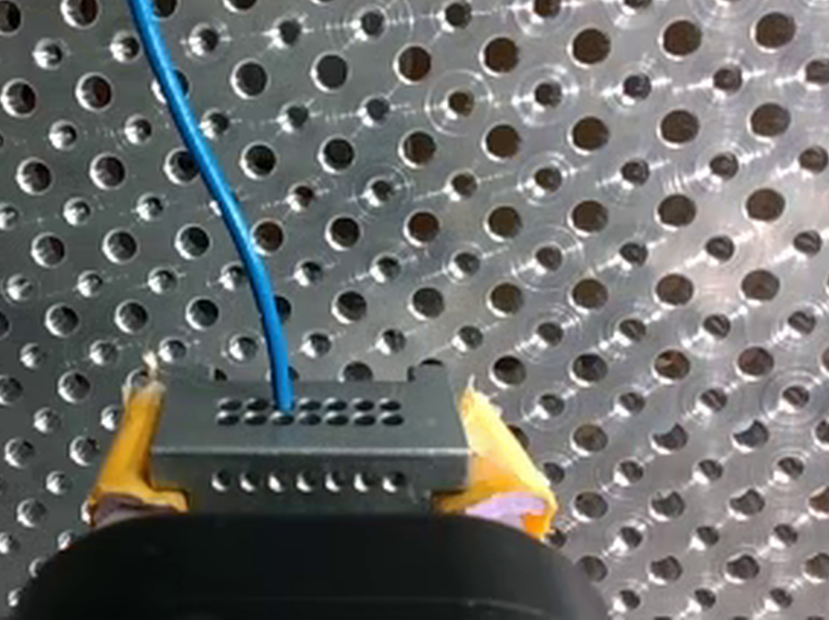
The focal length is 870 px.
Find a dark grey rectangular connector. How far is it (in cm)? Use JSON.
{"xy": [367, 449], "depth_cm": 11.9}
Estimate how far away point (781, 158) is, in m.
0.21
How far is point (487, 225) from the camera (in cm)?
22.1
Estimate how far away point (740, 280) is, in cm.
21.6
